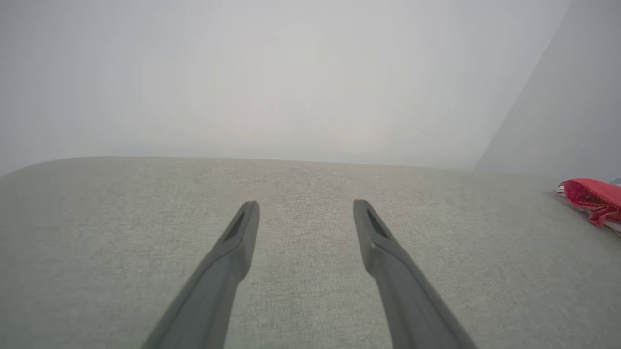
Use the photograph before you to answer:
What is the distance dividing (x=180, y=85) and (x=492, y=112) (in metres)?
0.765

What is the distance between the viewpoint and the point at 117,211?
254 mm

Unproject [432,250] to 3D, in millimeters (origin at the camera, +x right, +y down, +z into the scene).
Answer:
(126, 86, 242)

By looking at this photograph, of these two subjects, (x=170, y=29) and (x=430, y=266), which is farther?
(x=170, y=29)

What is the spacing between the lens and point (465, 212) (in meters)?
0.300

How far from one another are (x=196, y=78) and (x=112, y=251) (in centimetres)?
34.6

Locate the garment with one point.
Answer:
[589, 194]

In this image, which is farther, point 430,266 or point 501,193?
point 501,193

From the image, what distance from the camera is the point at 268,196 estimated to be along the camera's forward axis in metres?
0.294

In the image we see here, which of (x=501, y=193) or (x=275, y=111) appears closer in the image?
(x=501, y=193)

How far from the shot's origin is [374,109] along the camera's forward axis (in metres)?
0.558

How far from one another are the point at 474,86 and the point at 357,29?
345 mm

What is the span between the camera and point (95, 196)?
0.274m

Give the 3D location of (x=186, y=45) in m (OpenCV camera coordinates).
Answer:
(-0.219, -0.217, 0.416)

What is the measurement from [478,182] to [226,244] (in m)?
0.420

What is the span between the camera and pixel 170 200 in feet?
0.900

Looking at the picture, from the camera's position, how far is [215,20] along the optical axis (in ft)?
1.326

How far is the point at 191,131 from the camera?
500 mm
